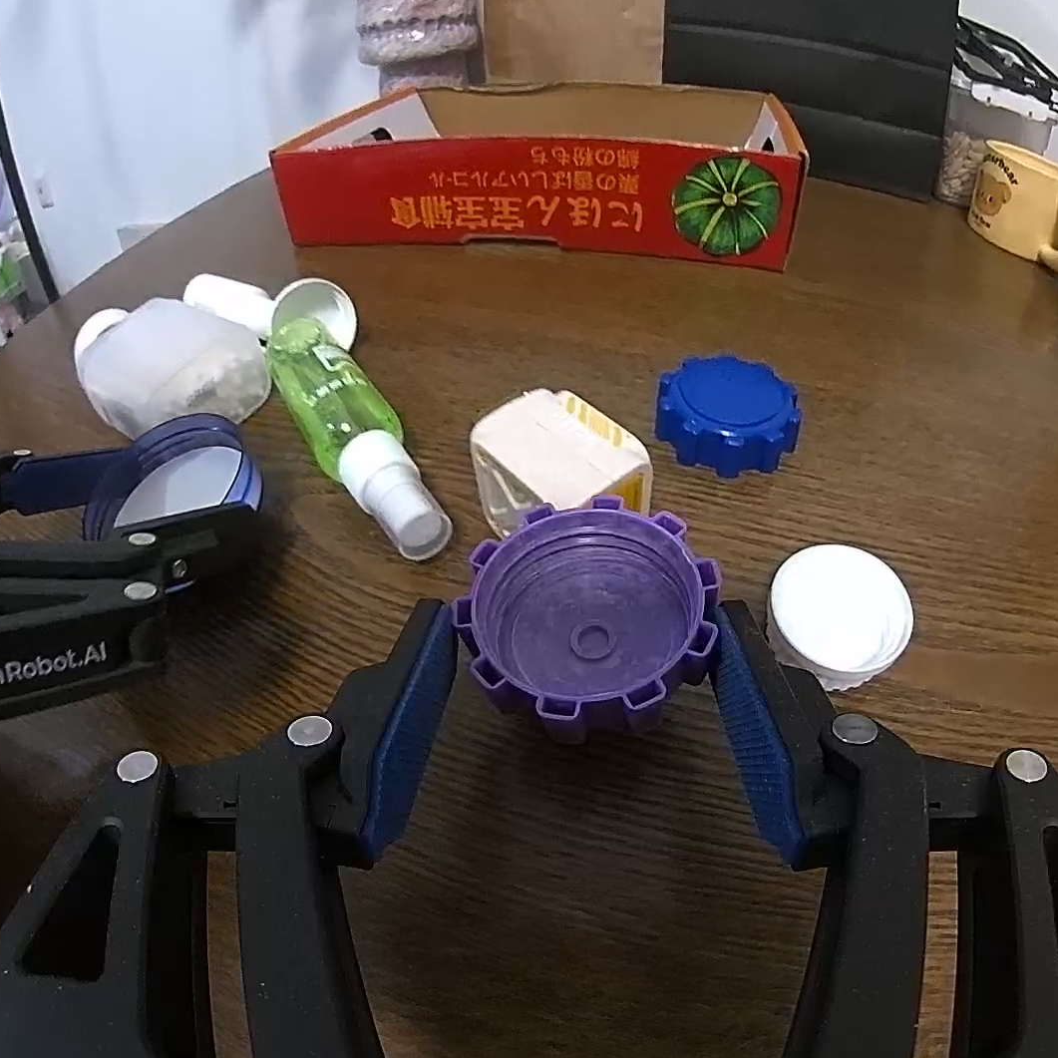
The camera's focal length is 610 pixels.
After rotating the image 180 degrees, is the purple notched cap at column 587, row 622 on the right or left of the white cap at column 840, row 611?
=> Right
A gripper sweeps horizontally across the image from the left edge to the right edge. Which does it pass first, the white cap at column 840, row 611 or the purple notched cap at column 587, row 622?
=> The purple notched cap
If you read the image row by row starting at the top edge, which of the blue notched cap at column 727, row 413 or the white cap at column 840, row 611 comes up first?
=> The blue notched cap
